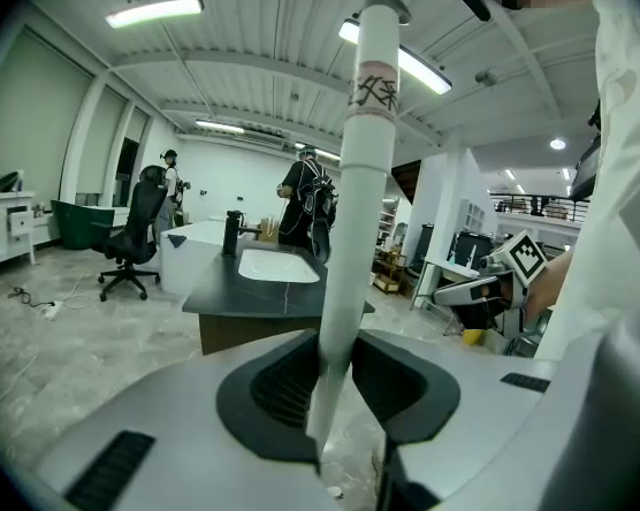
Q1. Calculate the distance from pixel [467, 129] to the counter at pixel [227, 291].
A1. 3.30 m

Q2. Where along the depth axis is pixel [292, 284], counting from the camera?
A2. 0.54 m

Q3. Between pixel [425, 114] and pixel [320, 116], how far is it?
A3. 1.86 m

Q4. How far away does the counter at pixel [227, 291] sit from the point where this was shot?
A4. 0.40 m

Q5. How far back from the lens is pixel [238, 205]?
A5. 4.43 m

